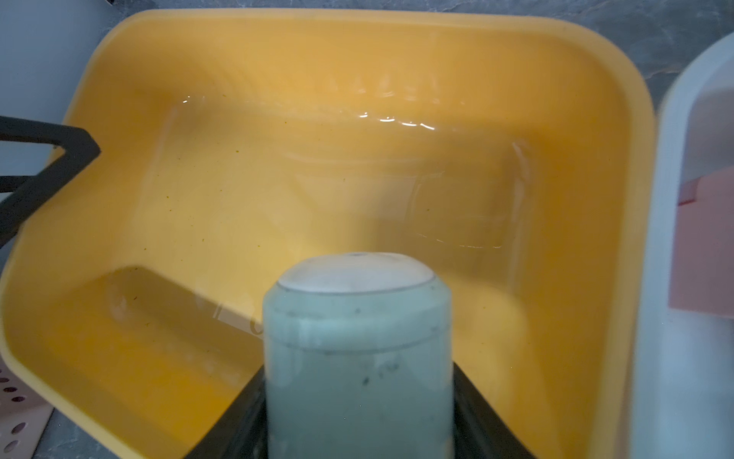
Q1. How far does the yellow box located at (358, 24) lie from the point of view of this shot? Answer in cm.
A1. 14.0

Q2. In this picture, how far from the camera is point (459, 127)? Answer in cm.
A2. 17.6

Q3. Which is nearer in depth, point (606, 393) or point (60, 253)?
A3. point (606, 393)

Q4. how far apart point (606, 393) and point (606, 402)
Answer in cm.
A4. 0.3

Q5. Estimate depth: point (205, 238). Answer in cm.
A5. 22.4

